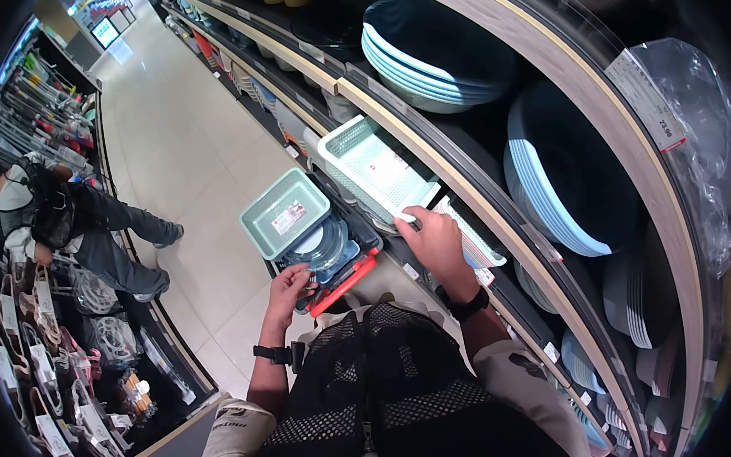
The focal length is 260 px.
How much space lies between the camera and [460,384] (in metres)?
0.269

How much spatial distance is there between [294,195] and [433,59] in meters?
0.786

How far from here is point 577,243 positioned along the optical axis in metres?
0.274

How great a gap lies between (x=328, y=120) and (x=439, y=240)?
61.2 cm

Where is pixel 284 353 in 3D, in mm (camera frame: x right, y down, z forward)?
(-165, 256, 475)

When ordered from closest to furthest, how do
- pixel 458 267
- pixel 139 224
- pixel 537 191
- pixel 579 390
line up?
pixel 537 191
pixel 458 267
pixel 579 390
pixel 139 224

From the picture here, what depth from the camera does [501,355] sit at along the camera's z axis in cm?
30.6

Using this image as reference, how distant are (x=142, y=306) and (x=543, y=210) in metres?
1.980

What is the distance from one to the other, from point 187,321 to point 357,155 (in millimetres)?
1638

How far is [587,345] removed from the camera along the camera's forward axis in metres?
0.379

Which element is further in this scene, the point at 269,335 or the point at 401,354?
the point at 269,335

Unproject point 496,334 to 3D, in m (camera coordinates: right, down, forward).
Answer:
(0.222, 0.180, 0.377)

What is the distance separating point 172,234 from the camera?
1.417m

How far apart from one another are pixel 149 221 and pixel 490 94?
5.678 ft

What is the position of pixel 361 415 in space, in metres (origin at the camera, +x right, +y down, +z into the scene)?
(-0.004, 0.209, 0.238)

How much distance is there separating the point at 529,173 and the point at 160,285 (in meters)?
1.934

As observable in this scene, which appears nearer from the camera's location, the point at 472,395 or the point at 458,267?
the point at 472,395

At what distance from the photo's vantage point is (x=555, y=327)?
0.687 meters

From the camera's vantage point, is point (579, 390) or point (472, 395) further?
point (579, 390)

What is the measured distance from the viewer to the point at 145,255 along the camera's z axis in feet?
4.718

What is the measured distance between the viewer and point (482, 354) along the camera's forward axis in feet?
1.126

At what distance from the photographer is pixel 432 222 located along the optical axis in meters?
0.398

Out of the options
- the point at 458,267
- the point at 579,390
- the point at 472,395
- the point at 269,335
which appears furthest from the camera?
the point at 579,390
